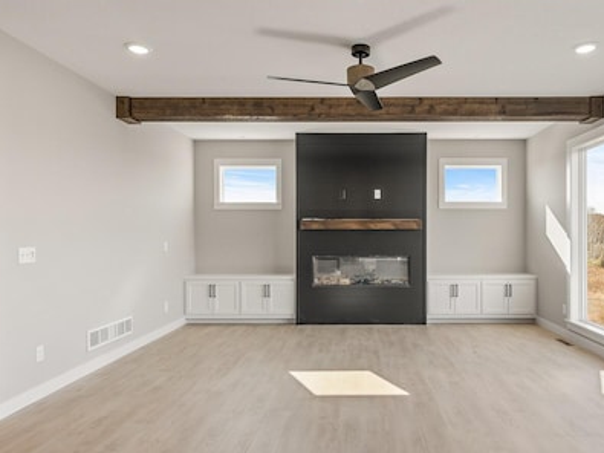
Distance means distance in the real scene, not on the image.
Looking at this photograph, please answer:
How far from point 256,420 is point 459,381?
179cm

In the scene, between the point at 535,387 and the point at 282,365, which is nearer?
the point at 535,387

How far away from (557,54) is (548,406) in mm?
2759

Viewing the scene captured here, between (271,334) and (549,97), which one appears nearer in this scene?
(549,97)

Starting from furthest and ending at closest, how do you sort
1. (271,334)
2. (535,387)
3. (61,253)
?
(271,334) > (61,253) > (535,387)

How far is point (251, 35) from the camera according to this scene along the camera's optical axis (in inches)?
140

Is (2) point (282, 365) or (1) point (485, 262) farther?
(1) point (485, 262)

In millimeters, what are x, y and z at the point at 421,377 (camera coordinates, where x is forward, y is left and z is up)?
(4099, -1085, -1362)

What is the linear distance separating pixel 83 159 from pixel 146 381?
6.91 feet

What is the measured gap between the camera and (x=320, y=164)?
22.6 ft

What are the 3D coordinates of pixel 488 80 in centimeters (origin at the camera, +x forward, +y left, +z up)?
(433, -179, 140)

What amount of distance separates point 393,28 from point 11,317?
135 inches

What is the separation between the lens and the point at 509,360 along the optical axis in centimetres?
452

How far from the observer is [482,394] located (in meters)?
3.58

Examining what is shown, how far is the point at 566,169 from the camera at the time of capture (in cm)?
544

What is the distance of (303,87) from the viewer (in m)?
4.78

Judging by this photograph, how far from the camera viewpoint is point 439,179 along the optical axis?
6.97 metres

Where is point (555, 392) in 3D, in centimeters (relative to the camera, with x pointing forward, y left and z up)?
(352, -205, -134)

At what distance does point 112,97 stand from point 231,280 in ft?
9.44

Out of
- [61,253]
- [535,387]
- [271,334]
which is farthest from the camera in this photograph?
[271,334]

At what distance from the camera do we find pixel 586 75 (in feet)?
13.2

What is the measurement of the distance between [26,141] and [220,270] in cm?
390

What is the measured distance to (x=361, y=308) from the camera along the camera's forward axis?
22.0ft
